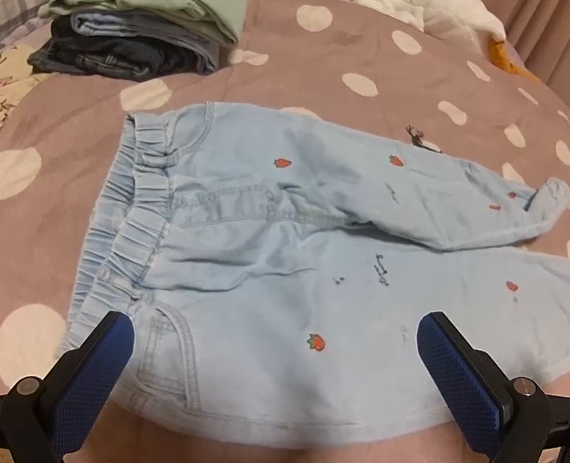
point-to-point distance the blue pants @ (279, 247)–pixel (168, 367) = 12.9 cm
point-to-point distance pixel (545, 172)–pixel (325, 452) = 70.1 cm
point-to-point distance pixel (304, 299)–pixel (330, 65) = 44.0 cm
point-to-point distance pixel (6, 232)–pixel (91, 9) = 28.1 cm
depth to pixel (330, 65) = 52.9 cm
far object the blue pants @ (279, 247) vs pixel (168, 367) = the blue pants @ (279, 247)
